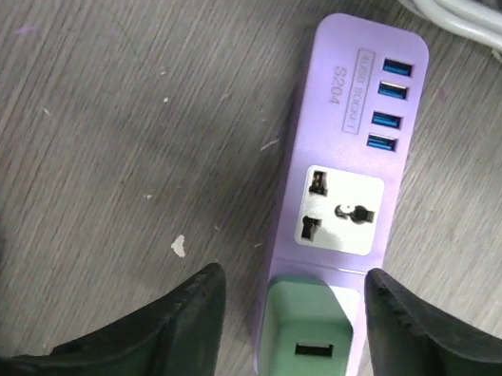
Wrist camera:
Turned upside down by a half turn, would the image show the purple rectangular socket bar at column 369, row 59 in its left half? yes
If the items were listed from top to bottom as they appear in the image, would the purple rectangular socket bar at column 369, row 59 come before the green plug at column 307, row 330? yes
